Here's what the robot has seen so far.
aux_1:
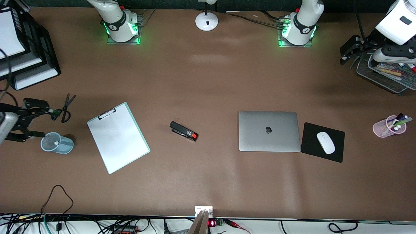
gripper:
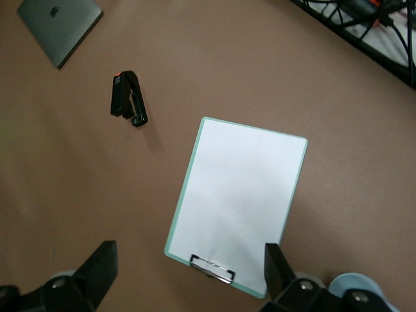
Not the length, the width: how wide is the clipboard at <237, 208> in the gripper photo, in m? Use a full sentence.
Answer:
The width across the clipboard at <237, 208> in the gripper photo works out to 0.223 m.
